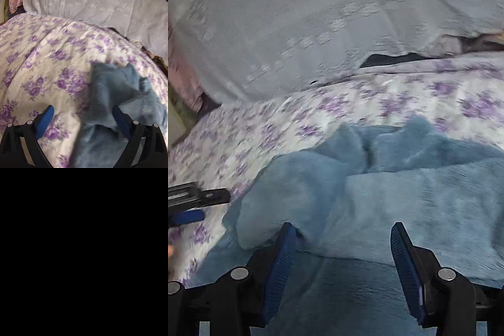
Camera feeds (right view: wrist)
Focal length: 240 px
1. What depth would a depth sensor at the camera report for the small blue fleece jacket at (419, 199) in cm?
20.1
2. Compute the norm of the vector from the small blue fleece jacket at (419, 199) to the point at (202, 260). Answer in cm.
28.3
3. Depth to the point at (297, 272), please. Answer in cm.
20.6
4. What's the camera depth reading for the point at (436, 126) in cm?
33.4
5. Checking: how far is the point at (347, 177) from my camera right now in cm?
26.0
